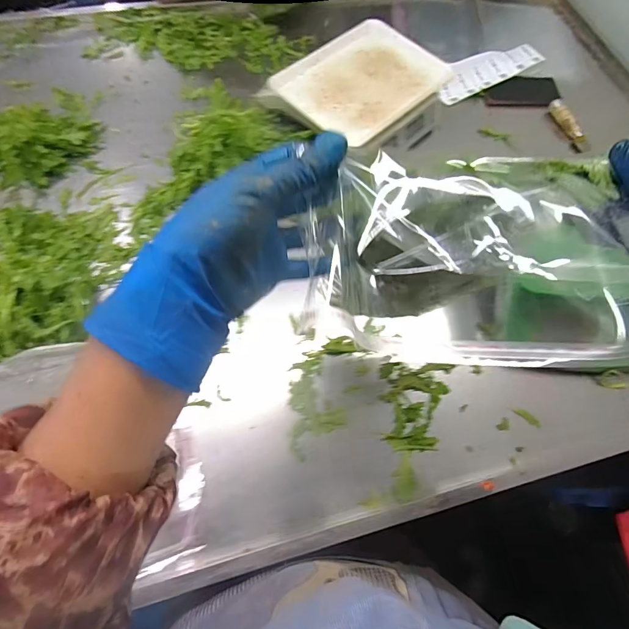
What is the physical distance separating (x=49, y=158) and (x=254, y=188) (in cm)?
64.0

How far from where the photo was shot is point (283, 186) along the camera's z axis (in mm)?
194

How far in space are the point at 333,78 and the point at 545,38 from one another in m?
0.599

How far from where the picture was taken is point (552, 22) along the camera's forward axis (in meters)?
0.921

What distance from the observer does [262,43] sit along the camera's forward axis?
80.7cm

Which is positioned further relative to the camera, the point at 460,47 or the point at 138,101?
the point at 460,47

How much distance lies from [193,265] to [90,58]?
85.8 centimetres

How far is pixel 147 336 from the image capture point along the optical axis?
176 millimetres

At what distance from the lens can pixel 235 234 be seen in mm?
183

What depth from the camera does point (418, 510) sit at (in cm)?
49.1

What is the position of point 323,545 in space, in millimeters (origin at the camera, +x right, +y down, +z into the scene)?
(11, 284, 476)

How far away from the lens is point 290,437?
51.2cm

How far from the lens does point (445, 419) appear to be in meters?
0.543

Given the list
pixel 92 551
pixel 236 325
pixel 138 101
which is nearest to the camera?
pixel 92 551

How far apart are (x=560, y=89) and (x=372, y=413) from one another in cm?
83.0

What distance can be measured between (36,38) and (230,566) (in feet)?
3.352

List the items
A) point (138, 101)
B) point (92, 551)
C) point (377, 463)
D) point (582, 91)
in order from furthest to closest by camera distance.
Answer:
point (582, 91) > point (138, 101) > point (377, 463) > point (92, 551)

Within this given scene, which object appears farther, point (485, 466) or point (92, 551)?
point (485, 466)

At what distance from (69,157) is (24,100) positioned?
0.623 feet

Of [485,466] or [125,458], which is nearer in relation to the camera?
[125,458]

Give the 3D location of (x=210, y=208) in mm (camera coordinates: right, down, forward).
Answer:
(-48, -50, 181)

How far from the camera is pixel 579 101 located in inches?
32.38

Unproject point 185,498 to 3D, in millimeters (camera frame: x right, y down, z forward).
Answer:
(-159, 228, 478)
